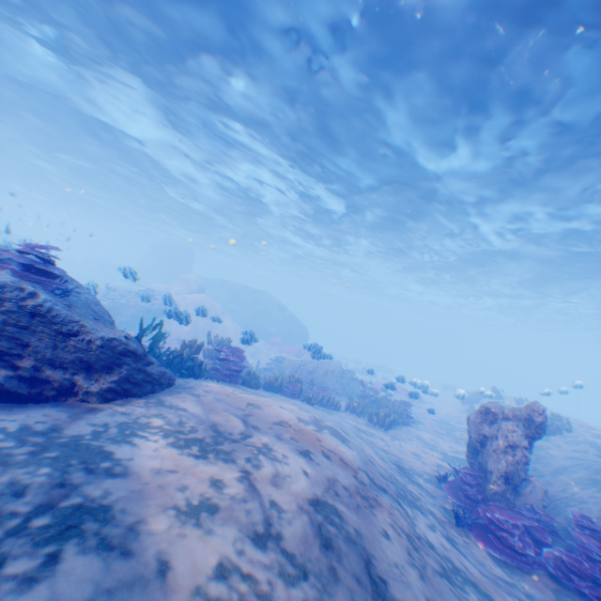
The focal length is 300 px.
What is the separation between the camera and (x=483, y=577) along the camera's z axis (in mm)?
4941

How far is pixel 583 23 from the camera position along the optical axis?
25.3 ft

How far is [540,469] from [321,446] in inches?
374

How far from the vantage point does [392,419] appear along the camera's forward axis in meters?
13.8

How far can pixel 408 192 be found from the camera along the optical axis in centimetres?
1789

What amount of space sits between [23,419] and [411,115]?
14.6 meters

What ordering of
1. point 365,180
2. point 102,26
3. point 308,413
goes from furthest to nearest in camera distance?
point 365,180, point 102,26, point 308,413

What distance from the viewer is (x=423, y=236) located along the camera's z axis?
78.5 ft

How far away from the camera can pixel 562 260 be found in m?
22.0

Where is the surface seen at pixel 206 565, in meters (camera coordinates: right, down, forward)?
(-0.73, 2.05, 2.32)

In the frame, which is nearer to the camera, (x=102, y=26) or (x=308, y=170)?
(x=102, y=26)

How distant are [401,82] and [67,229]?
91199 millimetres

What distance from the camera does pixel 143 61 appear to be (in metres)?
12.8

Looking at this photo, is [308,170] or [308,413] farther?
[308,170]

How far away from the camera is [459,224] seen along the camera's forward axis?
20453mm

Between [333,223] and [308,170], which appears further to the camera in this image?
[333,223]

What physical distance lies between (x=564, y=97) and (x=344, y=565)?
1406 cm

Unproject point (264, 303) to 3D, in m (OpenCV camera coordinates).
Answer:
(-4.18, 0.38, 34.78)

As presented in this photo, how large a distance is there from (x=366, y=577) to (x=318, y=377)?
52.8 feet

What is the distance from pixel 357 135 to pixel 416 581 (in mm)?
15314

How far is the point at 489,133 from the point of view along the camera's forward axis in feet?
39.4

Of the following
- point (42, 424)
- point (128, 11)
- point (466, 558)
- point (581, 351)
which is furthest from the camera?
point (581, 351)

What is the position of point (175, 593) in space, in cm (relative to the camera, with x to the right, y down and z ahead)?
(-86, 201, 207)
